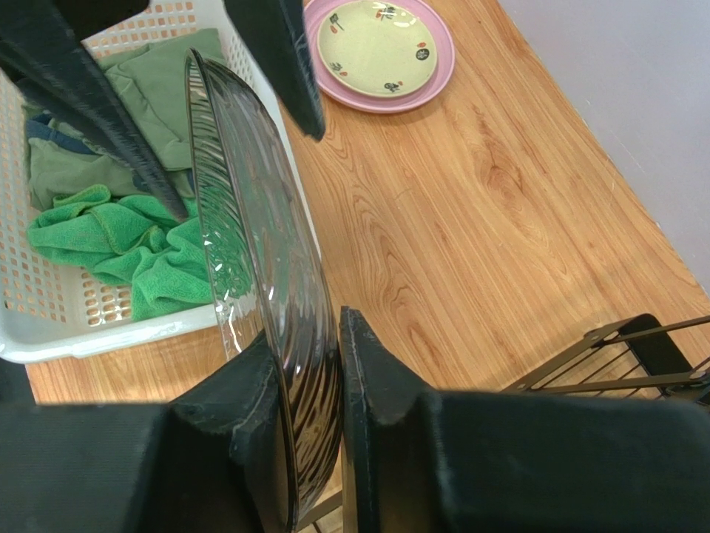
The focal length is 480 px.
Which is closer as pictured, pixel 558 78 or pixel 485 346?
pixel 485 346

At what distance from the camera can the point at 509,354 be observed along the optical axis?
515 millimetres

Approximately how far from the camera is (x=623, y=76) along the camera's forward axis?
573 millimetres

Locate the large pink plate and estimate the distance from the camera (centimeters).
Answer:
(437, 82), 58.7 centimeters

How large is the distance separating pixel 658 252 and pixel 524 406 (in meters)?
0.659

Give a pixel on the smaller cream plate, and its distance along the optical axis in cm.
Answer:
(376, 44), 60.8 cm

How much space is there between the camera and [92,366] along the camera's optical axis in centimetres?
42.8

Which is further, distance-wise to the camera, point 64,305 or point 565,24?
point 565,24

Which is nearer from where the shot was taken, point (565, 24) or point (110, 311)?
point (110, 311)

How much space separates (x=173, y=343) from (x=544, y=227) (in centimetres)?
43.4

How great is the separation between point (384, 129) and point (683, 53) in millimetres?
311

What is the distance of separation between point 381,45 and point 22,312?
1.651 ft

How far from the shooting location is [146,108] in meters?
0.467

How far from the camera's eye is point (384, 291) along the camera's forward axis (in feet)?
1.676

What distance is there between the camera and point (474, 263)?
543 mm

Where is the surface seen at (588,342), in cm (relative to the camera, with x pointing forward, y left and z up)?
(48.5, -22.7, -7.4)

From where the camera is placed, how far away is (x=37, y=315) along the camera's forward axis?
37.8 cm

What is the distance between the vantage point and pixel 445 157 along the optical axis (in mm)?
583

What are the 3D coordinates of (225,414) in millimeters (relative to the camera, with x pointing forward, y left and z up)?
(69, 19, -22)
